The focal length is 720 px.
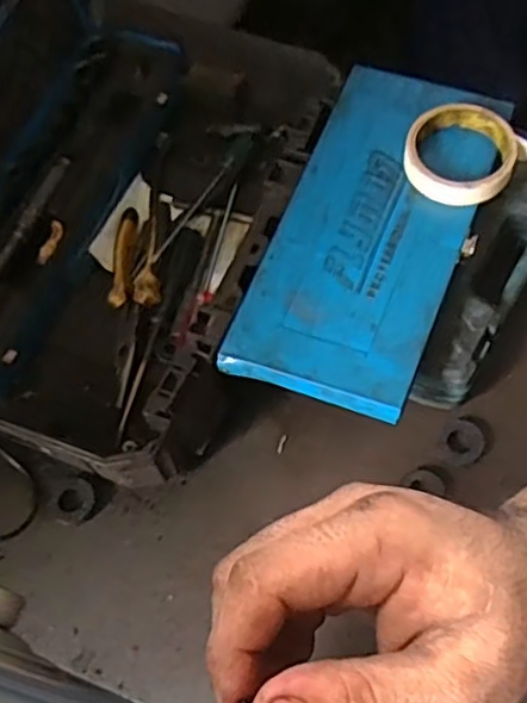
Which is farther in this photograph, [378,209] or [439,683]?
[378,209]

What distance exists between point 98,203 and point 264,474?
12.45 inches

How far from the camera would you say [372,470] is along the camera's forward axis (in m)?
0.610

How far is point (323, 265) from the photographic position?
0.603 meters

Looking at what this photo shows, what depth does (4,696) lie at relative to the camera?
0.121 m

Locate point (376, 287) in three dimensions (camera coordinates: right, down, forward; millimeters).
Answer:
(91, -47, 589)

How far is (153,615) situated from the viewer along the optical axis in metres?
0.551

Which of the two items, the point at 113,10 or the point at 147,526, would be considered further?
the point at 113,10

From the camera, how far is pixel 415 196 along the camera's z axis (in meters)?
0.630

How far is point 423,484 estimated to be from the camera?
1.902 feet

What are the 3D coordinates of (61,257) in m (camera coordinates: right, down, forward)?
(-0.187, -0.082, 0.702)

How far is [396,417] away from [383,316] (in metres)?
0.082

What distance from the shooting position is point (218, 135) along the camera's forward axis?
30.63 inches

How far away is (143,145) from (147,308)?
201mm

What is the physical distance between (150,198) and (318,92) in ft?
0.624

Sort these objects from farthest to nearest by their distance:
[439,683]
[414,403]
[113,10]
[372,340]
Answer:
[113,10], [414,403], [372,340], [439,683]

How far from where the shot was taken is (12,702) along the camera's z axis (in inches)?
4.73

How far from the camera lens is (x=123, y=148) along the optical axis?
0.767 meters

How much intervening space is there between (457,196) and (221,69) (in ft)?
0.998

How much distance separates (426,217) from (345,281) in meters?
0.095

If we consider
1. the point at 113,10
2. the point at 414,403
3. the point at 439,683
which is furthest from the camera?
the point at 113,10

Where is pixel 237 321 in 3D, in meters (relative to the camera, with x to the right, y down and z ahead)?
(-0.020, -0.020, 0.584)

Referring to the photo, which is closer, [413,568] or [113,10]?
[413,568]
